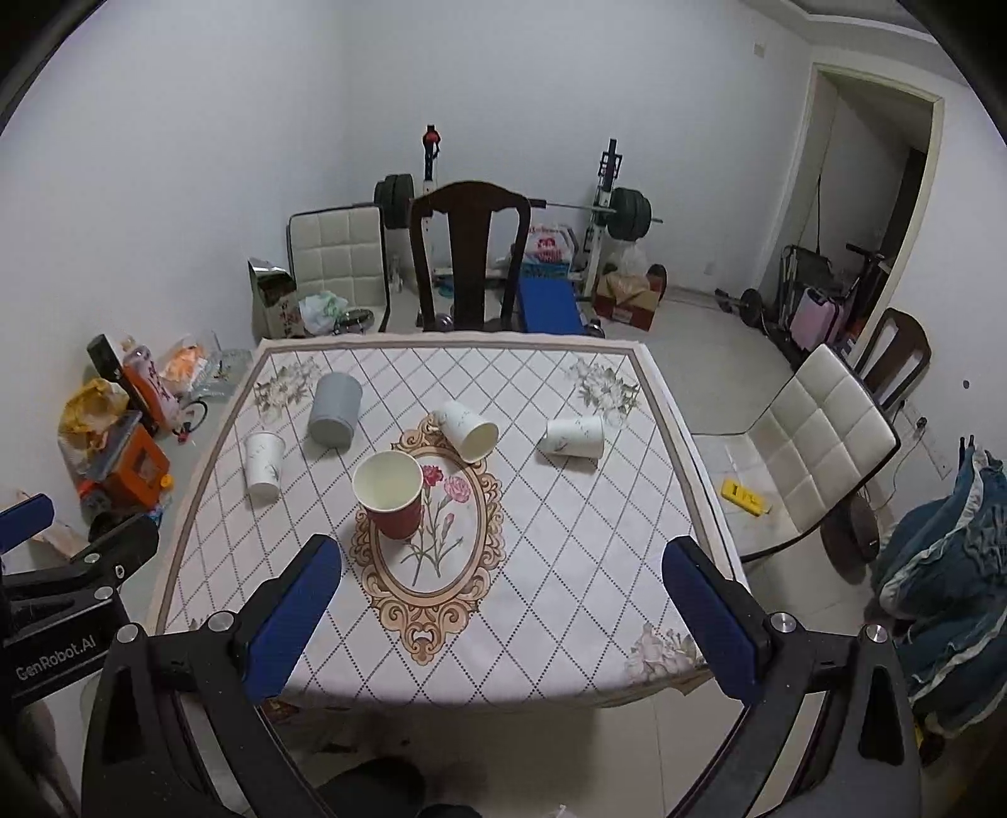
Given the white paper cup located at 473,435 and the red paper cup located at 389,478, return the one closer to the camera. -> The red paper cup
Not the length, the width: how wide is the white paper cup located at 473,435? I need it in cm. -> 6.2 cm
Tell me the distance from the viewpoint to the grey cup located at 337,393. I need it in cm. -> 59.6 cm
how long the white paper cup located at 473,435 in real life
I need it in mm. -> 102 mm
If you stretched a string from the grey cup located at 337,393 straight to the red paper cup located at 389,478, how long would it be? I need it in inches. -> 8.7 in
